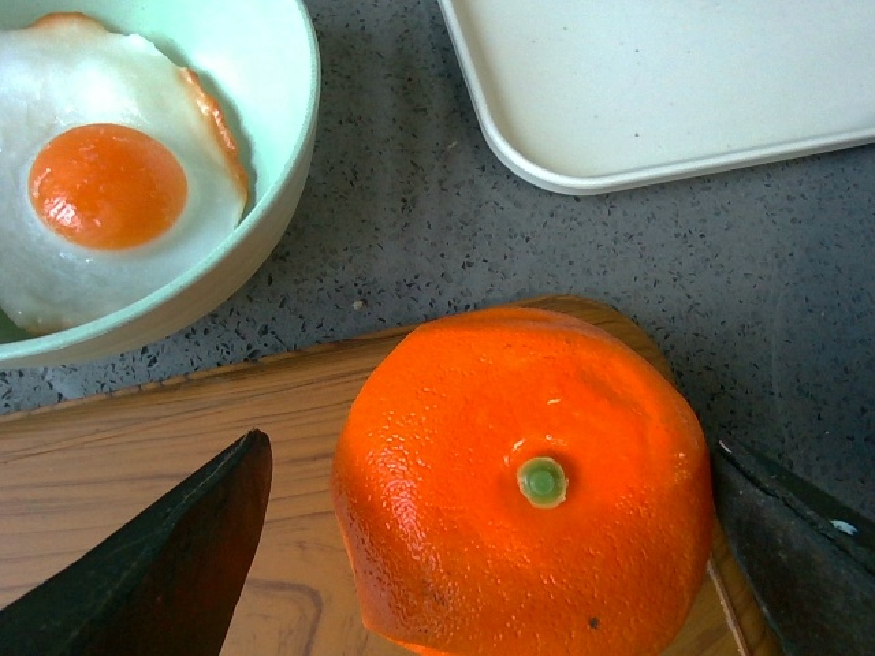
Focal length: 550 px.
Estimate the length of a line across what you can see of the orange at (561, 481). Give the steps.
Physical size ~ 6.5 cm
Edges: (332, 481), (710, 481)
Size in the image = 710 - 332 = 378 px
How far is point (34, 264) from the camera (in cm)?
13.8
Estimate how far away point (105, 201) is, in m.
0.142
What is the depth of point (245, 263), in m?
0.125
